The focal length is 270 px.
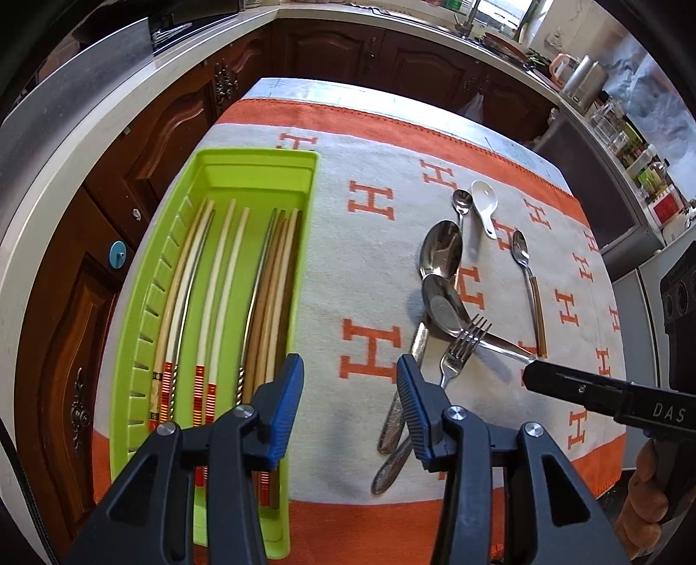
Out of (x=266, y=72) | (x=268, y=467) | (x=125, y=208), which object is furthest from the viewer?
(x=266, y=72)

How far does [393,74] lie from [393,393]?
979mm

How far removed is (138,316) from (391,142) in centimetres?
33.4

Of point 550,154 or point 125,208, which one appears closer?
point 125,208

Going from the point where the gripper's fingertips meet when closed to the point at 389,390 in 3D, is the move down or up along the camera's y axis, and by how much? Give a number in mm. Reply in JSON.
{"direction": "down", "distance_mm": 36}

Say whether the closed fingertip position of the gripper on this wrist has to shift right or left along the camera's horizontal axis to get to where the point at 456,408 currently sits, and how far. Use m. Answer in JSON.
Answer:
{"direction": "right", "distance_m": 0.037}

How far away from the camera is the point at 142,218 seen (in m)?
0.30

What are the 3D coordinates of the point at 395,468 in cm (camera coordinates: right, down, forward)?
(3.6, 12.7, 16.5)

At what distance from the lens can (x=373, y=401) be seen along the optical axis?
0.601ft

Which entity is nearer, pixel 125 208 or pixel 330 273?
pixel 330 273

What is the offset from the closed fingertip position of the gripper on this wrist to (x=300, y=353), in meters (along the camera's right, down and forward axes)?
(-0.033, 0.008, 0.058)

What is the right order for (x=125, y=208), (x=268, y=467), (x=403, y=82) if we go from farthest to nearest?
(x=403, y=82), (x=125, y=208), (x=268, y=467)

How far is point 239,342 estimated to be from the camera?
0.18 m

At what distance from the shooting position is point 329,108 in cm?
31.5

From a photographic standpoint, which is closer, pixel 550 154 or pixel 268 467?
pixel 268 467

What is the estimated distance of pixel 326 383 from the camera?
18.3 centimetres

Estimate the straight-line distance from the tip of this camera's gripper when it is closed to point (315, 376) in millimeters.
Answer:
62

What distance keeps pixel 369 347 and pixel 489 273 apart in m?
0.15

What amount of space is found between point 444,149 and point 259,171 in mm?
261

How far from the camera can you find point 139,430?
12.8 centimetres

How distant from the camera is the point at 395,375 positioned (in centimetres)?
19.4

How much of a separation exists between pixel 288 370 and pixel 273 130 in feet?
0.99

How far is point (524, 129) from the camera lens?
76.8 cm

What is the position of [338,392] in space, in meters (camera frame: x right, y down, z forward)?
(-0.005, 0.069, 0.182)

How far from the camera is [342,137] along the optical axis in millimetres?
292

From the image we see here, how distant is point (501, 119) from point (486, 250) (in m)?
0.95

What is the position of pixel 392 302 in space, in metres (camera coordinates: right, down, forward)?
(0.037, 0.006, 0.216)
